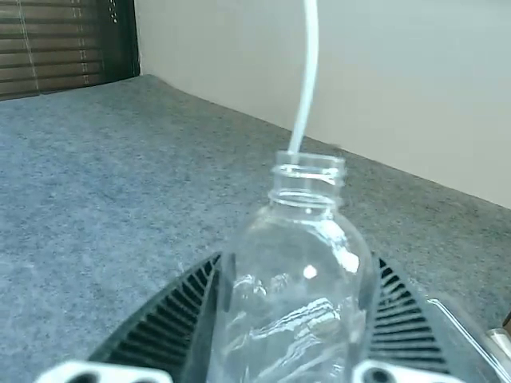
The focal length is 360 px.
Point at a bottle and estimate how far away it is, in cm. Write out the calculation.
Location: (297, 285)
Edges: (221, 264), (375, 280)
Size in pixels = √((375 - 221)² + (280 - 264)²) = 155 px
True size ≈ 4.6 cm
Depth = focal length × true size / size in pixels = 360 × 4.6 / 155 = 10.7 cm
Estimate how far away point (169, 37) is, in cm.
66.4
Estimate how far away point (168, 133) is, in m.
0.516
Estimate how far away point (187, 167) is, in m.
0.439
